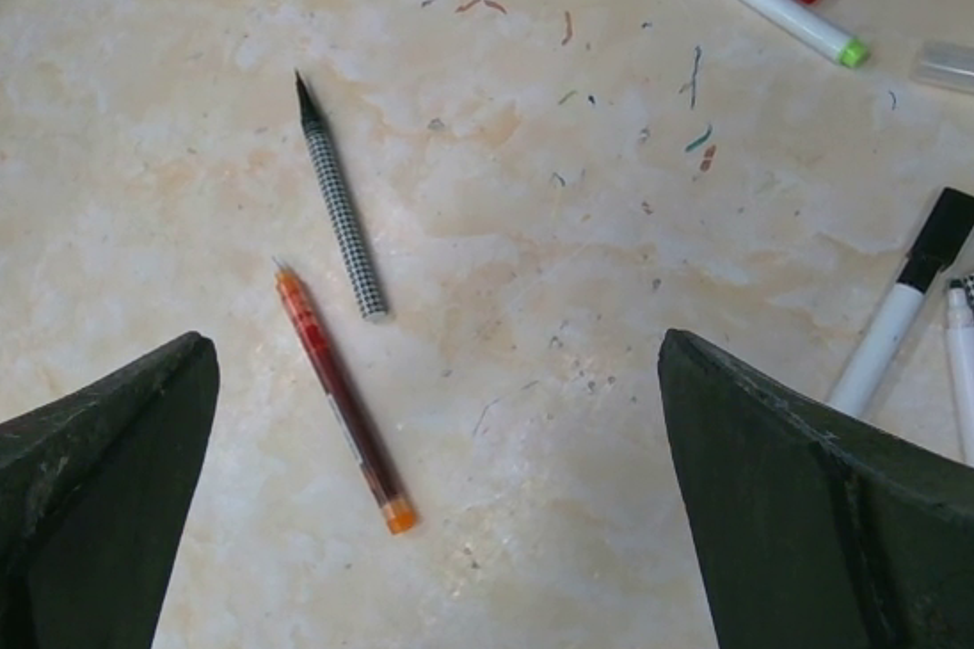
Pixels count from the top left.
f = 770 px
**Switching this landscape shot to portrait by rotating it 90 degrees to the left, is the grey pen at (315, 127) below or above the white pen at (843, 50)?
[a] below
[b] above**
[a] below

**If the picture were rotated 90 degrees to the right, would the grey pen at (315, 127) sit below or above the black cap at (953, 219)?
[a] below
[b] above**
[b] above

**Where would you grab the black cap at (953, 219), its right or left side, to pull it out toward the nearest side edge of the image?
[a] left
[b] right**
[b] right

